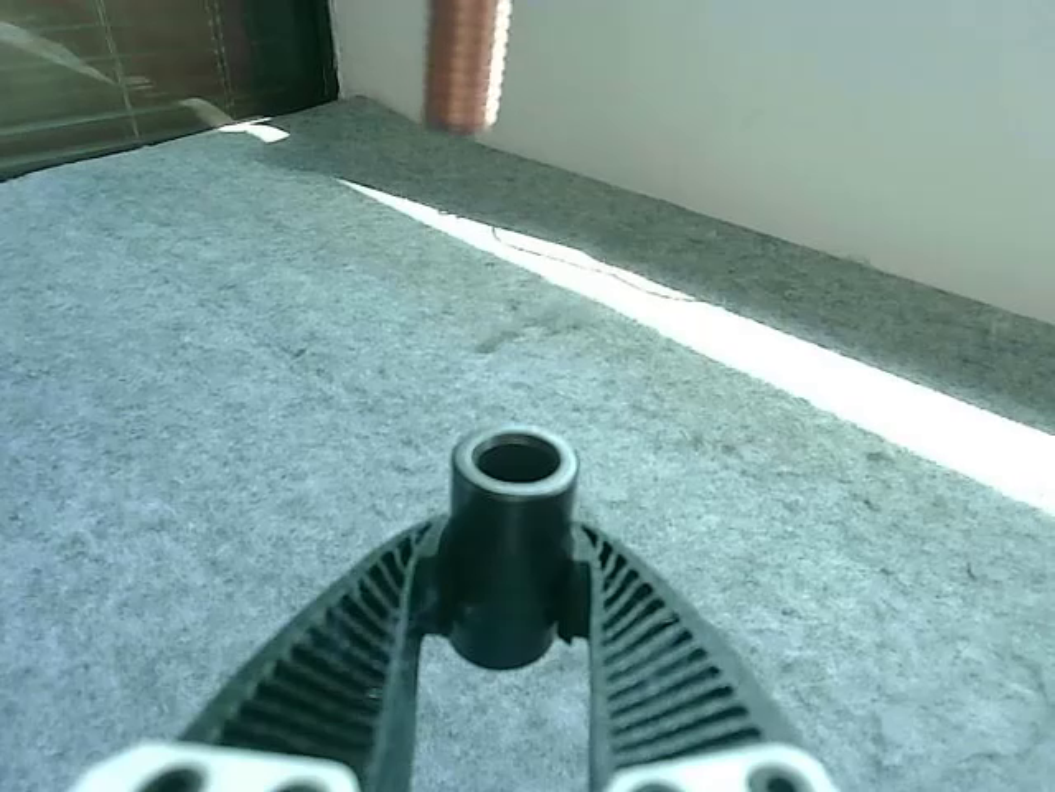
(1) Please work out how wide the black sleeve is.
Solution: 2.1 centimeters.
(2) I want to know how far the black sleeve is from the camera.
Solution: 11.0 centimeters.
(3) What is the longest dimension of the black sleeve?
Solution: 3.9 centimeters.
